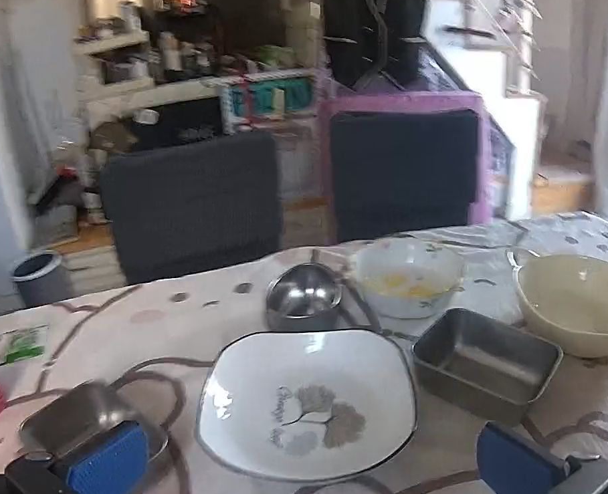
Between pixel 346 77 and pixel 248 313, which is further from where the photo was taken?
pixel 346 77

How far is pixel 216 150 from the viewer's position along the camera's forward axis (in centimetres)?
103.0

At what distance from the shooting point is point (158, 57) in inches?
79.41

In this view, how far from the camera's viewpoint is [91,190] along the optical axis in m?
2.200

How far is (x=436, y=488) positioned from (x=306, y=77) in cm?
196.2

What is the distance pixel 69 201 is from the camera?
226.4 cm

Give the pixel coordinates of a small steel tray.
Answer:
(93,420)

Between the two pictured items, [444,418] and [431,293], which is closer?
[444,418]

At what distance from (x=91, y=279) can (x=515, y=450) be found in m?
2.275

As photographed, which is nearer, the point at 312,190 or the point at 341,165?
the point at 341,165

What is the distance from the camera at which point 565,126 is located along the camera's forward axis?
9.655 ft

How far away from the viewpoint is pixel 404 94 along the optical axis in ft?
6.658

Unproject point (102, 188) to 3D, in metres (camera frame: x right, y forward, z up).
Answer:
(-0.412, 0.969, 0.129)

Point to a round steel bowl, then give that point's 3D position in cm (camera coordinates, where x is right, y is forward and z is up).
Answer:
[304,296], at (0.1, 59.3, -5.9)

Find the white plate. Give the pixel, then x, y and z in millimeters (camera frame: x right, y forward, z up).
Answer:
(308,404), at (3, 411, -133)

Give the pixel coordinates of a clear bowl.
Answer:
(408, 276)

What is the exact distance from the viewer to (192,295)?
65.9 centimetres

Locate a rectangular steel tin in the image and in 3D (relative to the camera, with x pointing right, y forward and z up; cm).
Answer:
[488,367], at (19.5, 49.0, -12.3)

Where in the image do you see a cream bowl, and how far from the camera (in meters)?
(582, 303), 0.532 meters

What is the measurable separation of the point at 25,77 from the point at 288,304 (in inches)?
90.93

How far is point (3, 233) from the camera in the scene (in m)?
1.975

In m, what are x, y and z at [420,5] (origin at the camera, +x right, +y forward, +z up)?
(0.483, 1.914, 1.043)

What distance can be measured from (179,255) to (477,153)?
30.17 inches
